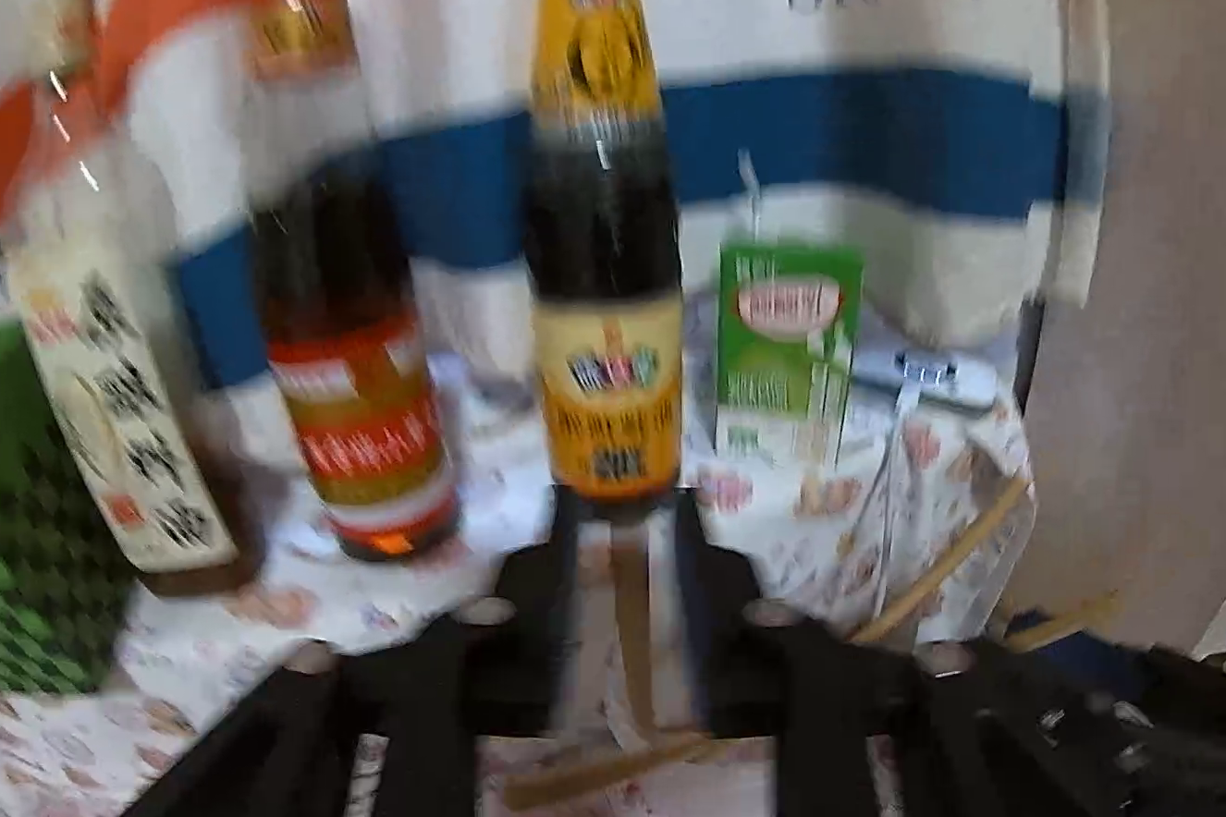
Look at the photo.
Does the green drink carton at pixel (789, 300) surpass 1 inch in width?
Yes
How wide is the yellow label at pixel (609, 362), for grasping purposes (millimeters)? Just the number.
55
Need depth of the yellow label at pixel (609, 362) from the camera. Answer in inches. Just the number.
8.1
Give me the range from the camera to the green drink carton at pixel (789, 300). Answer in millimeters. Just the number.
246
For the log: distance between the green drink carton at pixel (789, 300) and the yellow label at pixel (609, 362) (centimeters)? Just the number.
9.3
